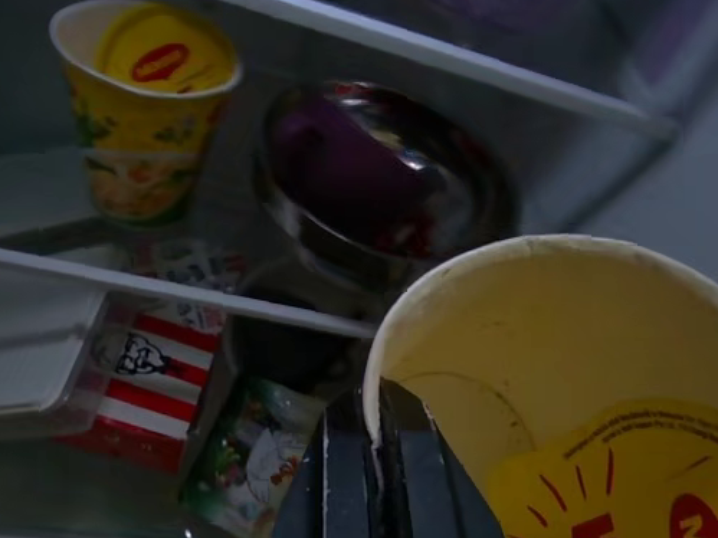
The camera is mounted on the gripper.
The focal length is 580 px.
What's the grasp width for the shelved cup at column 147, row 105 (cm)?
9.6cm
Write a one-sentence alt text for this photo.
A gripper holds a paper cup by its rim in front of shelves holding another cup, a shiny metal bowl and food packages.
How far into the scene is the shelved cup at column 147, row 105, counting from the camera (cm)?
31.3cm
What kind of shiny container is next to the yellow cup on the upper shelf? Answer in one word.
Bowl
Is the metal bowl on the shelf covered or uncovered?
Uncovered
